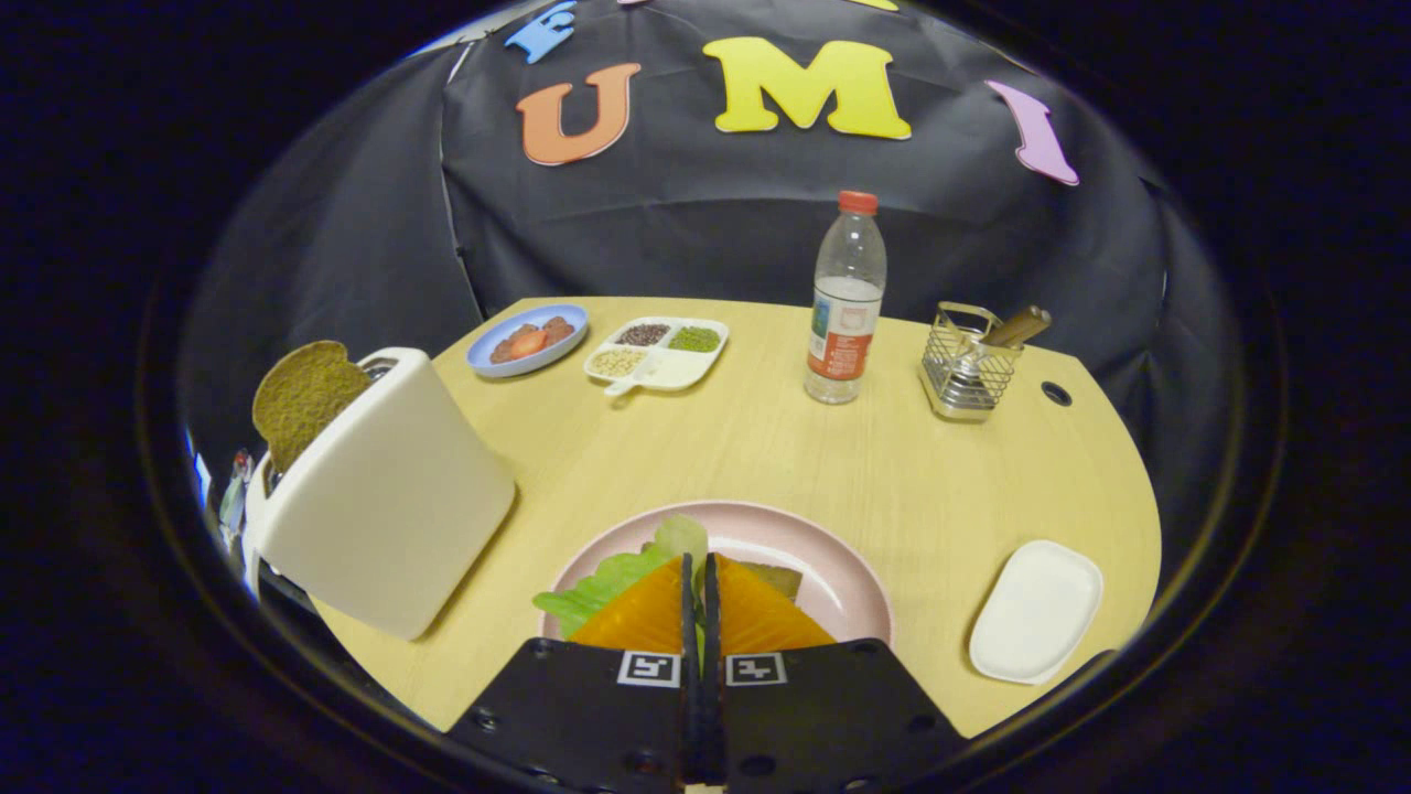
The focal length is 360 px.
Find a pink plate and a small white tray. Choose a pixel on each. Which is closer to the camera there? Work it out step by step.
Pink plate: pixel (762, 533), depth ≈ 22.5 cm
Small white tray: pixel (668, 371), depth ≈ 40.4 cm
Depths: 22.5 < 40.4
Answer: pink plate
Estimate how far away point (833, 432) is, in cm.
32.5
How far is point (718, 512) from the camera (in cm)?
23.6
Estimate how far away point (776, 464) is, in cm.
29.8
